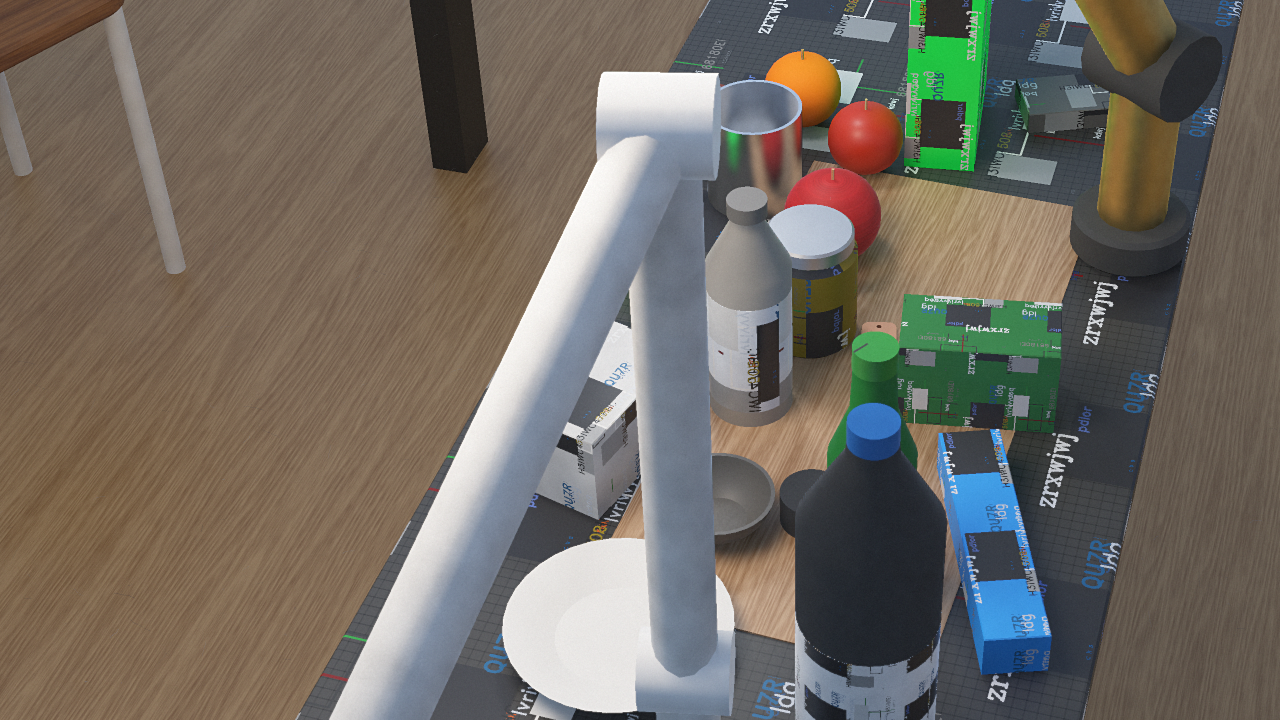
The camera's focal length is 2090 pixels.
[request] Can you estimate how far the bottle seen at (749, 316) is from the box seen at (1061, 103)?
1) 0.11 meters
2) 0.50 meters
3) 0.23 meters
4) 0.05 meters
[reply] 2
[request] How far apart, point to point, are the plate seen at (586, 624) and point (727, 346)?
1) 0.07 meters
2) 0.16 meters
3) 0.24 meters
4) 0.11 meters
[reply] 3
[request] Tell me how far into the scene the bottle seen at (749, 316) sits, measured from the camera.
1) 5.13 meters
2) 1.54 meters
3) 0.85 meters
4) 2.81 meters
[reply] 2
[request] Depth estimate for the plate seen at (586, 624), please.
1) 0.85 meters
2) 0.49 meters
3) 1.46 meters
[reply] 3
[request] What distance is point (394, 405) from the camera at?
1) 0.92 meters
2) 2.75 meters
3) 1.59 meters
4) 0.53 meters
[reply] 2
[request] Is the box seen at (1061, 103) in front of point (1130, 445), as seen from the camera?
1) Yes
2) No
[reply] 2
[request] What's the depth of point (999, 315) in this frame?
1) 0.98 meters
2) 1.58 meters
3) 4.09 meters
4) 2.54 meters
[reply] 2
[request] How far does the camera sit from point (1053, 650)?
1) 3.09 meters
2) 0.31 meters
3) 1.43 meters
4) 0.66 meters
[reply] 3
